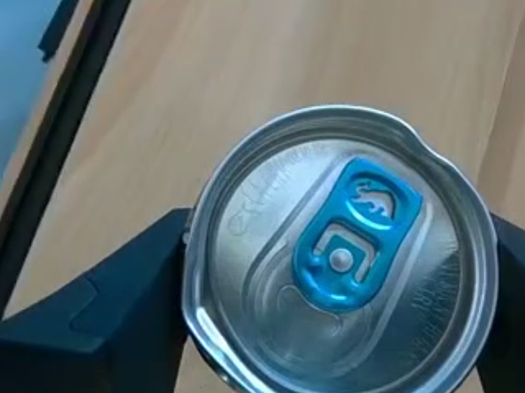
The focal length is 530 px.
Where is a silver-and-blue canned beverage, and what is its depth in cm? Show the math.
Position in the image: (342, 264)
Edges: (188, 252), (497, 280)
Size in pixels = sqrt((497 - 188)^2 + (280 - 252)^2) = 310 px
Real size: about 4.8 cm
Depth = focal length * real size / size in pixels = 530 * 4.8 / 310 = 8.2 cm
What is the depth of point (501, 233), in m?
0.09
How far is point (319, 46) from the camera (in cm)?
27.3
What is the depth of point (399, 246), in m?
0.09
